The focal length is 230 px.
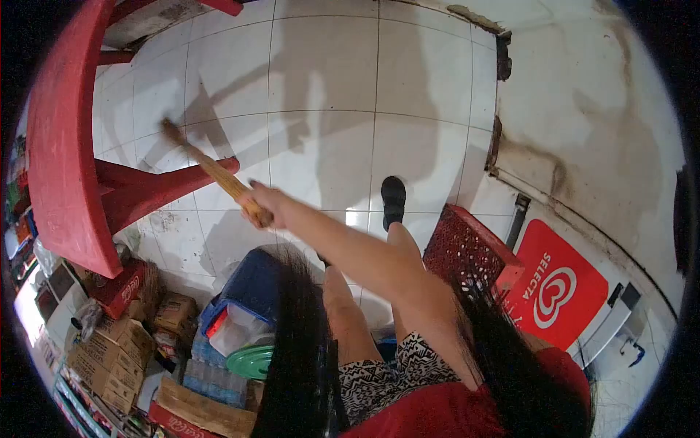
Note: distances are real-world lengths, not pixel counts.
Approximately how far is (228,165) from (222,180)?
0.489 m

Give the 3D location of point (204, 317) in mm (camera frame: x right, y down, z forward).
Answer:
(-635, 416, 765)

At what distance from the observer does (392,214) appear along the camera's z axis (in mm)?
910

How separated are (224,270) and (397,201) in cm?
91.6

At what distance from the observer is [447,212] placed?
0.900 meters

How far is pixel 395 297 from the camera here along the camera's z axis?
0.258 meters

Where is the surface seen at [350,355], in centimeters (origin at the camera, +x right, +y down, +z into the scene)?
(0.3, 29.9, 44.1)

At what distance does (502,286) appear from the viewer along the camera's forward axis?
56.6cm

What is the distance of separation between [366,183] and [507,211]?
76.3 cm

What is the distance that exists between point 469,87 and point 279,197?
0.888 m

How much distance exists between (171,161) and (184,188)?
1.468ft

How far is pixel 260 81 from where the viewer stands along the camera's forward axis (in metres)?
0.677

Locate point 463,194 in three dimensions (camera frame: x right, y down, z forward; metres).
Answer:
(0.525, -0.129, 0.937)

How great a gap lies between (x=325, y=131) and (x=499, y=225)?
111.4 centimetres

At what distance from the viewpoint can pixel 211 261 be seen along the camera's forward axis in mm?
1008

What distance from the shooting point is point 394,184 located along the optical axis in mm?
880

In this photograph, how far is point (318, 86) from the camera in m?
0.706

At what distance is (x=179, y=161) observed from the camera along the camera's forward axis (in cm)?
71.2
